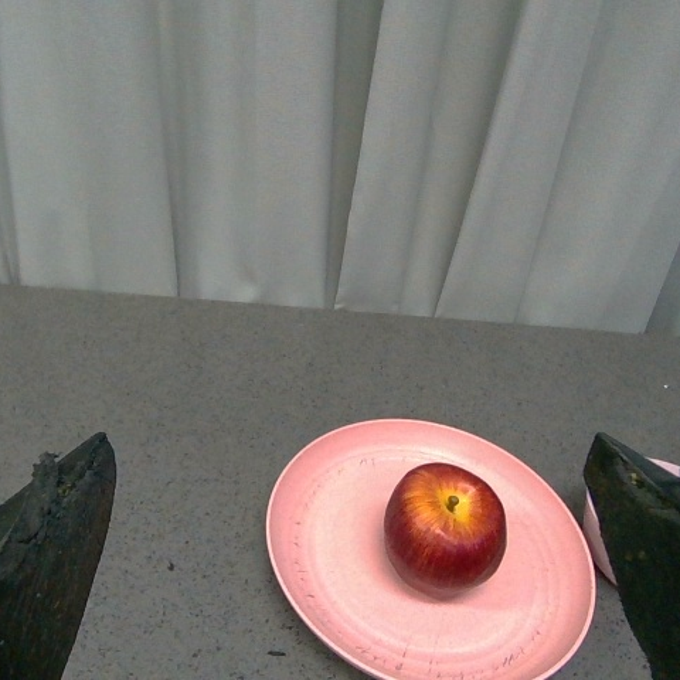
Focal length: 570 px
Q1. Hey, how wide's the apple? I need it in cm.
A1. 7.6 cm

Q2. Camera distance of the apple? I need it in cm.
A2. 34.4 cm

